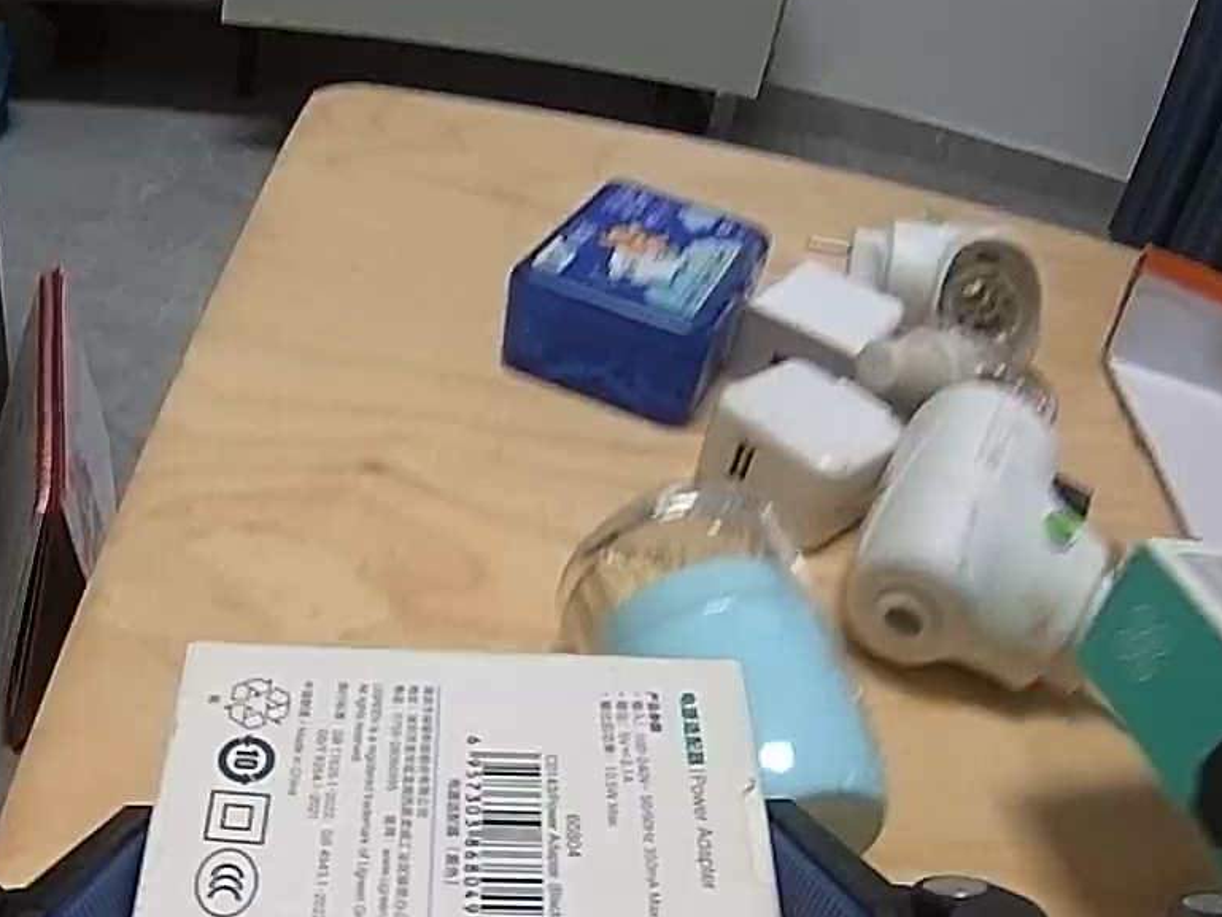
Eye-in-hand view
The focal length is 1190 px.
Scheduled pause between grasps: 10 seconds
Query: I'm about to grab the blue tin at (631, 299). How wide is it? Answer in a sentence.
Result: The breadth of the blue tin at (631, 299) is about 6.0 centimetres.
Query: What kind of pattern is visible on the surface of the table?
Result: Wood grain
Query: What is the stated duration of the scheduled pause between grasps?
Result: 10 seconds
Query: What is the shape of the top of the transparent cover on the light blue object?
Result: Rounded, like a dome
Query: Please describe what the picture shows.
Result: The picture shows a light wooden table holding a dark blue container, white plug adapters, a light blue object with a clear cover and several boxes, with a white power adapter box held in the foreground.
